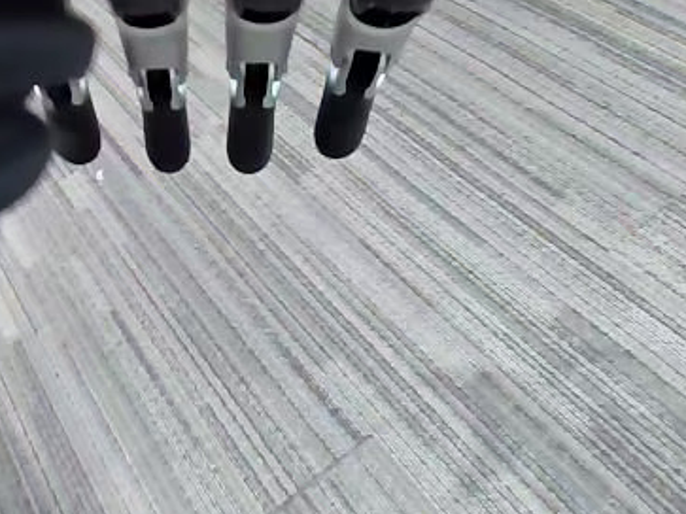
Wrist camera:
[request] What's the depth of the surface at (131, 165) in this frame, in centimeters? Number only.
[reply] 70.6
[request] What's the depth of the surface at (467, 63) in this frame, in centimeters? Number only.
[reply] 69.7
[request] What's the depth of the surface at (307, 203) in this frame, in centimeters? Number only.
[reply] 63.7
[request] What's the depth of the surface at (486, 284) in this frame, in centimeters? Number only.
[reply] 55.9
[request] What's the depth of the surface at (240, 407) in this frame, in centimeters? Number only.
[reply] 53.2
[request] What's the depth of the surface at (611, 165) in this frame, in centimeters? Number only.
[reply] 60.1
